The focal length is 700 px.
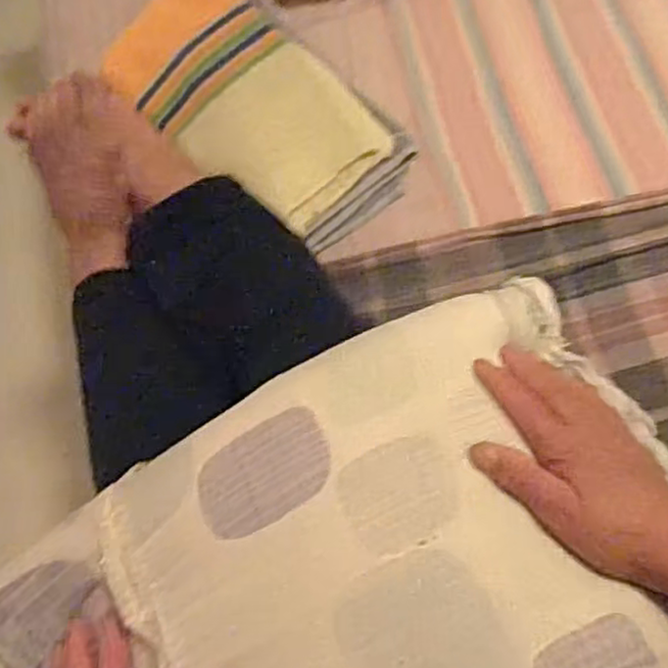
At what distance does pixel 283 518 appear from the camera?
39.9 cm

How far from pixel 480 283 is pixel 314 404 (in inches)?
10.06

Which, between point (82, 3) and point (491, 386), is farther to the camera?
point (82, 3)

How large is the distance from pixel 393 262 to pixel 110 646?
0.383 metres

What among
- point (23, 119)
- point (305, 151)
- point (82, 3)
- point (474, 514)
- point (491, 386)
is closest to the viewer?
point (474, 514)

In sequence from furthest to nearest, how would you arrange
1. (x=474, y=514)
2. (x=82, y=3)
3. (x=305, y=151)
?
1. (x=82, y=3)
2. (x=305, y=151)
3. (x=474, y=514)

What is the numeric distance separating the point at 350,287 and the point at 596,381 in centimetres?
24.8

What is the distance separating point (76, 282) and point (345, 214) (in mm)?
254

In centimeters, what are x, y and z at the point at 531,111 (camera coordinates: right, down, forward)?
(19.7, -22.3, 68.2)

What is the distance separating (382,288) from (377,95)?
21.4cm

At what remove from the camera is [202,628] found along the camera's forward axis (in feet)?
1.289

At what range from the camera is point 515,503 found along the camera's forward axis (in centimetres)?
39.6

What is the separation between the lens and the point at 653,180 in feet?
2.058

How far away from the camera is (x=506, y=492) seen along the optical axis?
0.399 metres

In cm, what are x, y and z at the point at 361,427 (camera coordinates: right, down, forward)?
(1.7, 5.5, 41.8)

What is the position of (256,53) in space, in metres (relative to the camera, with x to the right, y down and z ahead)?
(-0.081, -0.298, 0.736)

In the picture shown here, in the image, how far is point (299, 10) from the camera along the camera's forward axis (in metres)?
0.754

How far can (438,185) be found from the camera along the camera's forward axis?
675 mm

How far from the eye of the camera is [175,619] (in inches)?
15.75

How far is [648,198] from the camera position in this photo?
623 millimetres

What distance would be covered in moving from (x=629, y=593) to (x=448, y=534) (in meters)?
0.100

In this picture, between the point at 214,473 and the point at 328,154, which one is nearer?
the point at 214,473

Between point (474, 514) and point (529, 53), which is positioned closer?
point (474, 514)
